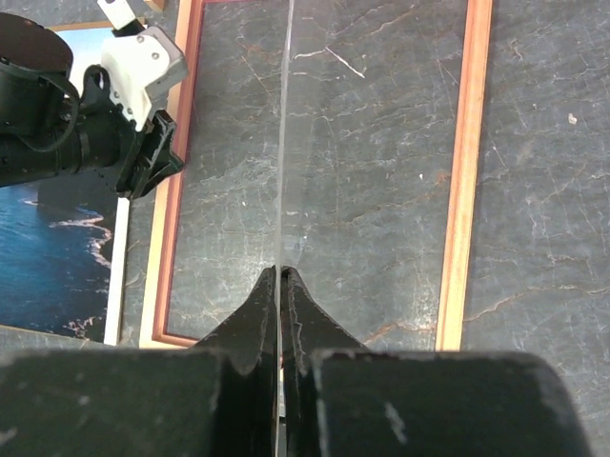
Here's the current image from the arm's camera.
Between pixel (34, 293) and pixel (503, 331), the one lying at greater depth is pixel (34, 293).
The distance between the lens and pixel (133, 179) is 381 mm.
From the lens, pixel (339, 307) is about 429 mm away.
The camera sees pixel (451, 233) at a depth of 409 mm.
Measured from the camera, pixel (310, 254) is 439 mm away.
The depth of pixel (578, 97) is 394 mm.
